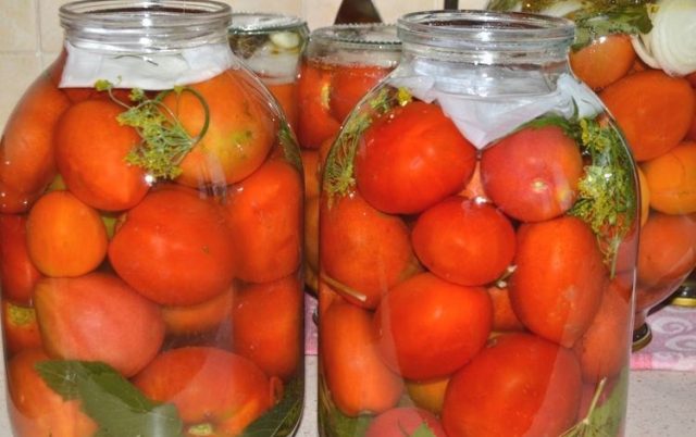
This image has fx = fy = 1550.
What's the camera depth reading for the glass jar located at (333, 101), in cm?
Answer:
approximately 94.8 cm
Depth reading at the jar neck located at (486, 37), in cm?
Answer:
approximately 76.1 cm
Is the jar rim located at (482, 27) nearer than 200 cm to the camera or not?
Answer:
yes
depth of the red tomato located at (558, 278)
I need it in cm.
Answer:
approximately 76.0 cm
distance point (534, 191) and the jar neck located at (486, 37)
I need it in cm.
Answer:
approximately 8.0 cm
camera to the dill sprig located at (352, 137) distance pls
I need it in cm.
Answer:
approximately 80.7 cm
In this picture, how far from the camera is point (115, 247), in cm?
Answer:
approximately 76.6 cm
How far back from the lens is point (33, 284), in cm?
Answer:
approximately 79.9 cm
